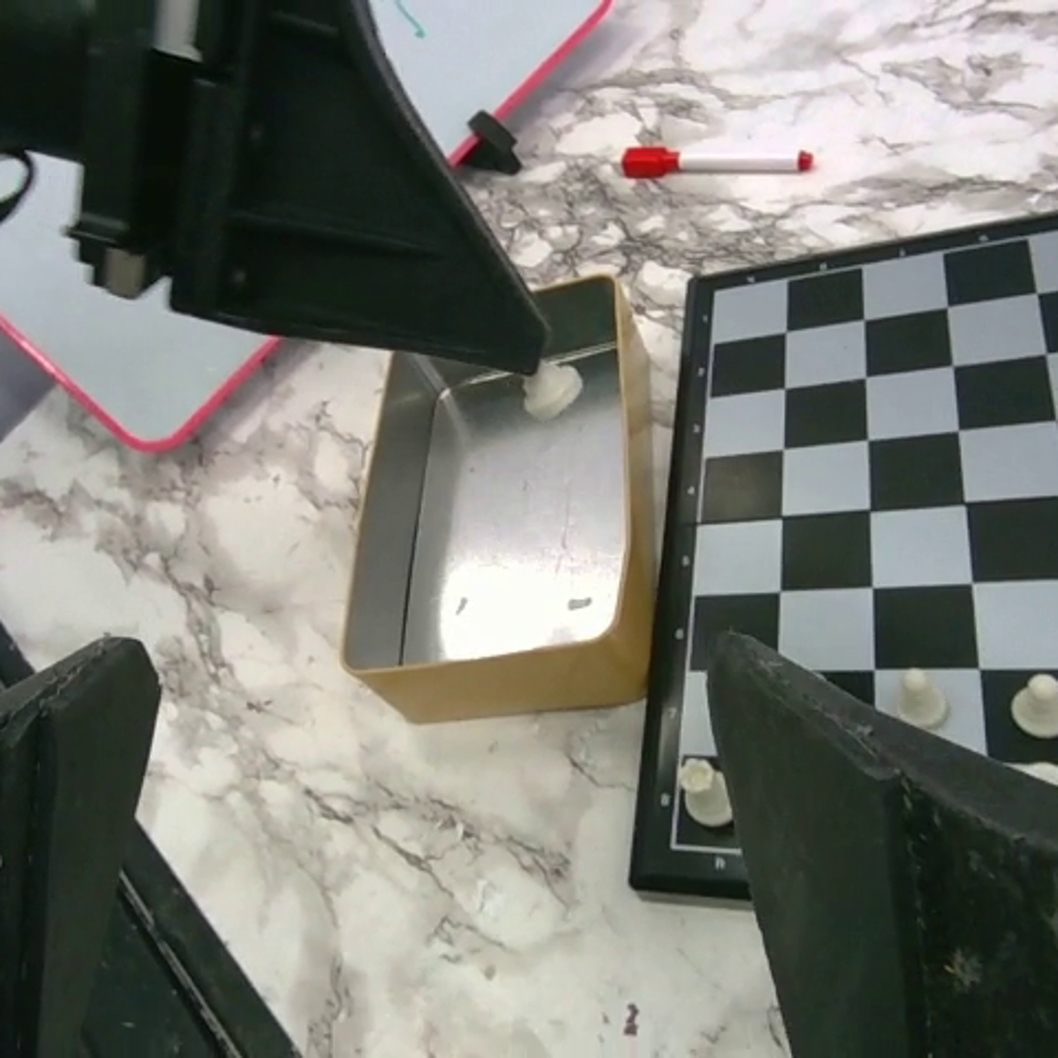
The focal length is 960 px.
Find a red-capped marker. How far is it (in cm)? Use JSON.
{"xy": [646, 164], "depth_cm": 52.6}
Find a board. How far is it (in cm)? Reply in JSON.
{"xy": [1030, 457], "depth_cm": 33.5}
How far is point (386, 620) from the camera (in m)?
0.419
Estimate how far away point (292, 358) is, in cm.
58.5
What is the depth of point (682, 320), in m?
0.466
